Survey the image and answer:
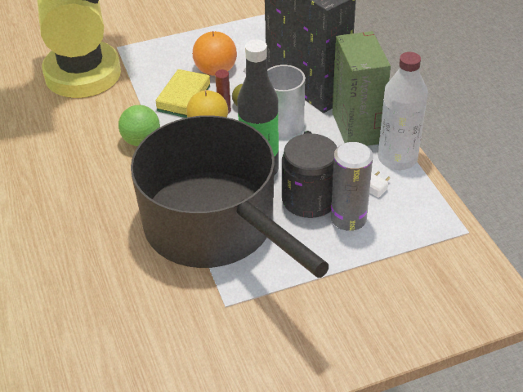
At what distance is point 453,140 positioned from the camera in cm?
266.5

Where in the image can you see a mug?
(288, 98)

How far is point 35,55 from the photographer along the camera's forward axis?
5.090ft

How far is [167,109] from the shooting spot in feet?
4.626

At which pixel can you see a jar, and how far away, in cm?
(308,175), 117.5 cm

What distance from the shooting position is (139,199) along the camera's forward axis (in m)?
1.148

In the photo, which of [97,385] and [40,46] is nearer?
[97,385]

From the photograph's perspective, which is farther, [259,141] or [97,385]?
[259,141]

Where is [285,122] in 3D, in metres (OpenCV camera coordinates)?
(0.039, -0.118, 1.346)

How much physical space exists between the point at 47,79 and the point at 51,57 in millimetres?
53

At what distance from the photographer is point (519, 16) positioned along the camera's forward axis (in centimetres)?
314.7

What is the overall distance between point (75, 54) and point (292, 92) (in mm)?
381

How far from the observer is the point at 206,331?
1103mm

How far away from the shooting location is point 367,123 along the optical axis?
131.4 centimetres

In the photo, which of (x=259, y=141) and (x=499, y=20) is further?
(x=499, y=20)

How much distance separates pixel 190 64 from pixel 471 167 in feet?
4.329

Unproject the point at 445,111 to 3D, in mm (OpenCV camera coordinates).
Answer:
(610, -280, 2765)

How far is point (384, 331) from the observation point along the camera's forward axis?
43.16 inches

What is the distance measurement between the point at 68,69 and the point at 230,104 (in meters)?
0.289
